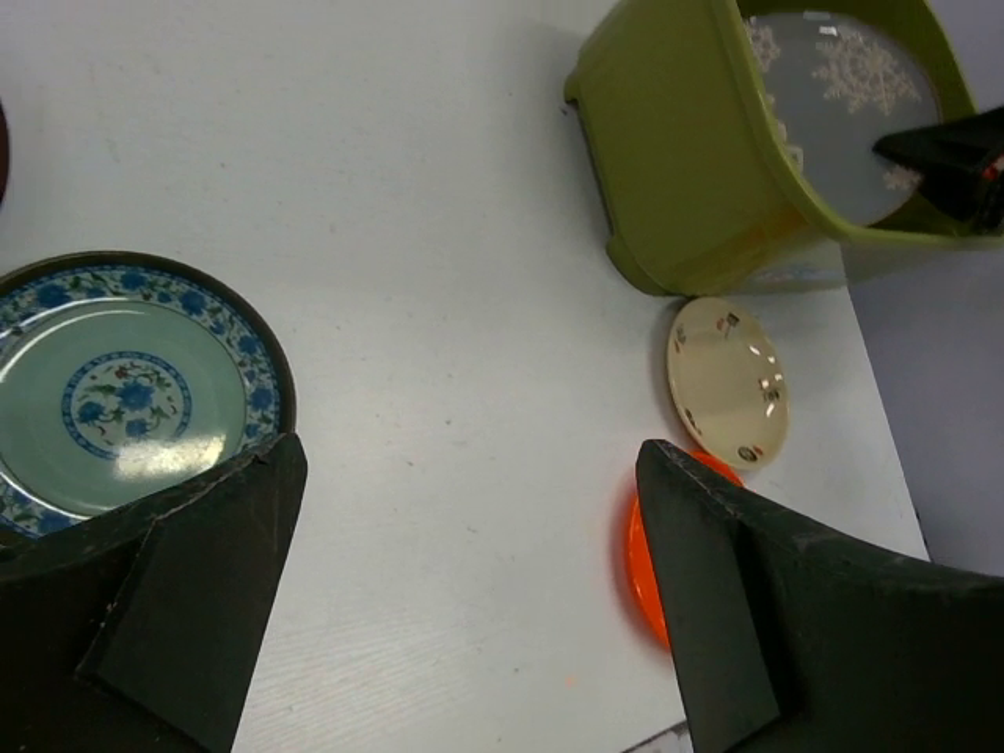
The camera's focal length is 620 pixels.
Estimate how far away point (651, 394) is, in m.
0.489
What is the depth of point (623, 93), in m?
0.462
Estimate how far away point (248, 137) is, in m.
0.363
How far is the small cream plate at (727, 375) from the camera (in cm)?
52.1
